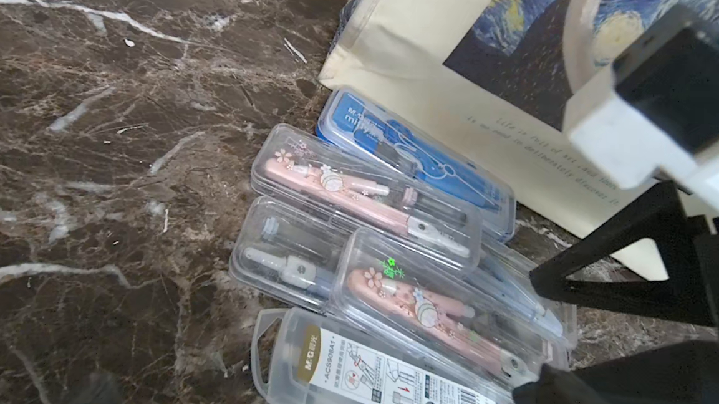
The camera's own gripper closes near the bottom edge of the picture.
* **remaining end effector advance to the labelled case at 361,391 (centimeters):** 6.6
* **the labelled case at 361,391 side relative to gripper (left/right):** right
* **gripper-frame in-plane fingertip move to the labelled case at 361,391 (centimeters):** 1.6 right, 9.0 down
